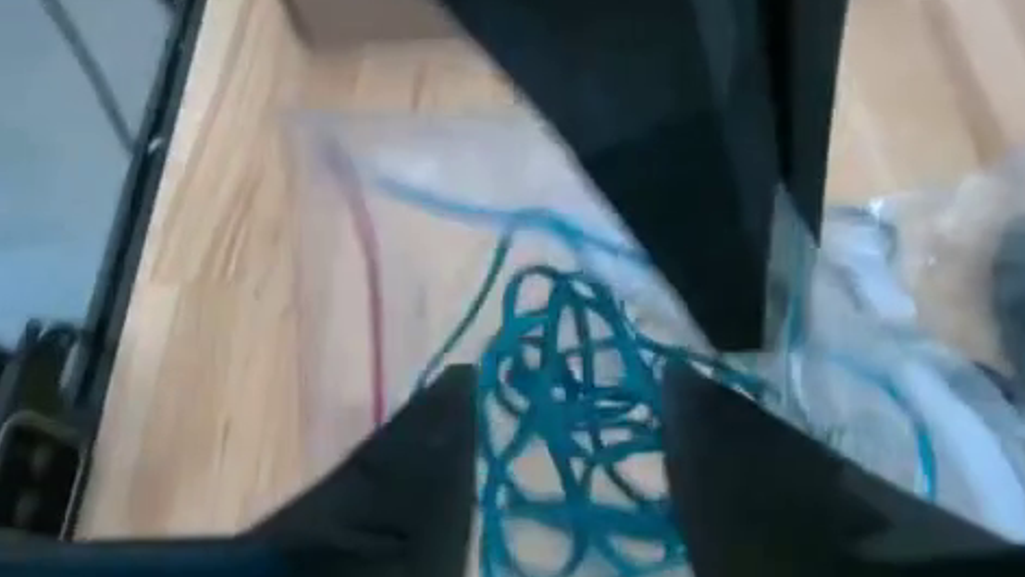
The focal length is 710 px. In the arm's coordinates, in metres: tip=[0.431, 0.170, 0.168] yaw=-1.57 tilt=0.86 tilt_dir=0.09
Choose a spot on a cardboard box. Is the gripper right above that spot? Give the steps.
Cardboard box: pixel (351, 9)
Where the gripper would land: (590, 565)
Gap right in the picture ≈ -0.114 m
Gap up in the picture ≈ 0.273 m
Picture right, in the arm's axes = (cos(yaw), sin(yaw)) = (cos(-1.57), sin(-1.57)) = (0.001, -1.000)
Picture up, in the arm's axes = (-sin(yaw), cos(yaw)) = (1.000, 0.001)
Move = gap right · picture right + gap up · picture up = -0.114 · (0.001, -1.000) + 0.273 · (1.000, 0.001) = (0.273, 0.114) m
Target = tip + move = (0.431, 0.170) + (0.273, 0.114) = (0.704, 0.284) m
Distance to move = √(0.273² + 0.114²) = 0.296 m
Lined up (within 0.02 m)? 0.296 ≥ 0.02, so no
